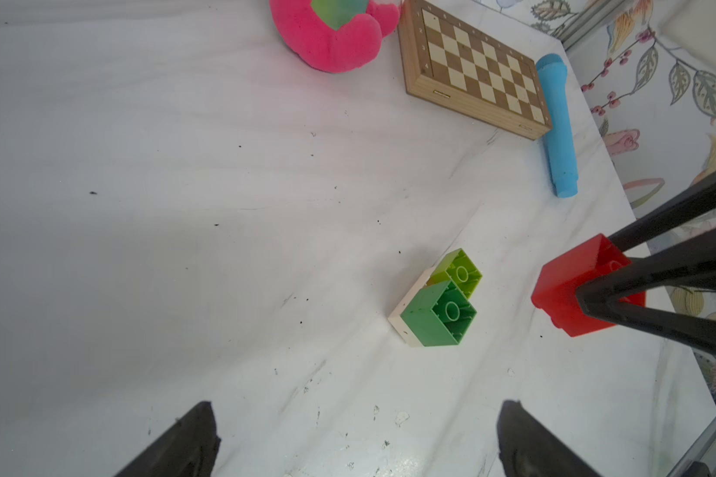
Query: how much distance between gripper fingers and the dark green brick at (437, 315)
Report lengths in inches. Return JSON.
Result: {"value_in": 4.7}
